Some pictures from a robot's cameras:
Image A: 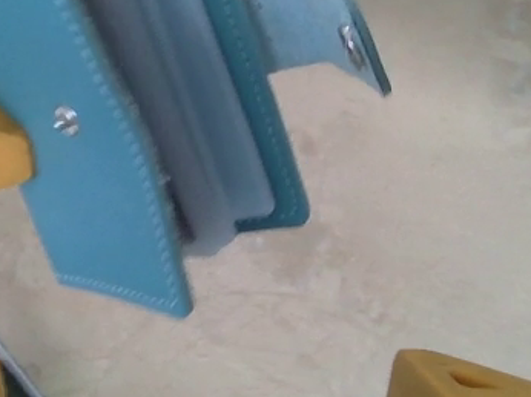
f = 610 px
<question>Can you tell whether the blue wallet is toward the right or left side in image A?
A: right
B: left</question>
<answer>B</answer>
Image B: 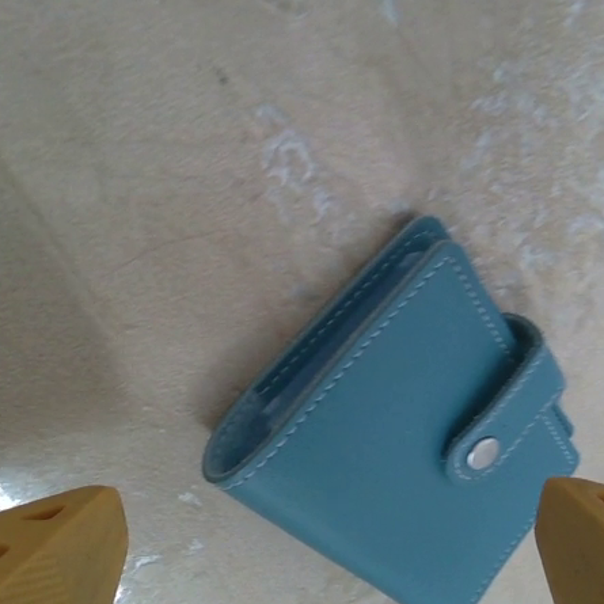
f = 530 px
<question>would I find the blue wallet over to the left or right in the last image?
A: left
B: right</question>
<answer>B</answer>
